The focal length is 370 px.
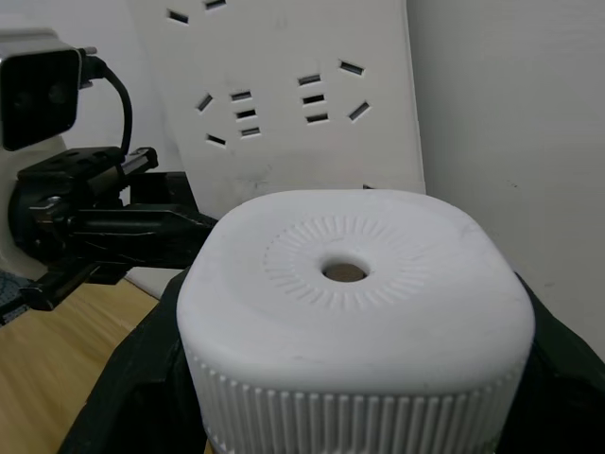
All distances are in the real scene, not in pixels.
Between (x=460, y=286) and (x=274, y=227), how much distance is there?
0.125ft

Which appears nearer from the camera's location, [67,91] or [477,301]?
[477,301]

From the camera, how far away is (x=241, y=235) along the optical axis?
0.075 m

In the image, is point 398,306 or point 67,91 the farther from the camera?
point 67,91

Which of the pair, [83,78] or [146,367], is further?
[83,78]

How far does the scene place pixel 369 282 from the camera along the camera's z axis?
65 mm

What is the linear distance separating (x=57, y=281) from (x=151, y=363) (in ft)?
0.364

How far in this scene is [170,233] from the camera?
13.2cm

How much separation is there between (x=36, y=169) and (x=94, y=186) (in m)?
0.021

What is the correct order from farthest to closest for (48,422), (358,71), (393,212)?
(48,422), (358,71), (393,212)

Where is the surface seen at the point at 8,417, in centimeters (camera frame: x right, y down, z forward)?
(-29.6, 19.0, 36.3)

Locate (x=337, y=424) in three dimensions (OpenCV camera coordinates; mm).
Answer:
(5, 30, 57)

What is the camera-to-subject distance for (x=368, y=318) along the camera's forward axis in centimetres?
5.9

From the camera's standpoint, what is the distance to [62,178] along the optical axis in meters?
0.141

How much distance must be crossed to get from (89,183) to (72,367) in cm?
34.9

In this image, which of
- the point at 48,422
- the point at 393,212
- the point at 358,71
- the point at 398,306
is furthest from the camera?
the point at 48,422

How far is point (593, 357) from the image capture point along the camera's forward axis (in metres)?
0.062

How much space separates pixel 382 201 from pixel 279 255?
0.029m

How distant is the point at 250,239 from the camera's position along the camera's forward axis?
7.4cm

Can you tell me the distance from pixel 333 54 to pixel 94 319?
47.1 cm

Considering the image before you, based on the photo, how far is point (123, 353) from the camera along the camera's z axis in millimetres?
64

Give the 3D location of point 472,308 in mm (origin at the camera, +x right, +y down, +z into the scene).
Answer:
(28, 13, 60)

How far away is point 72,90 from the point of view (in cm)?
15.1
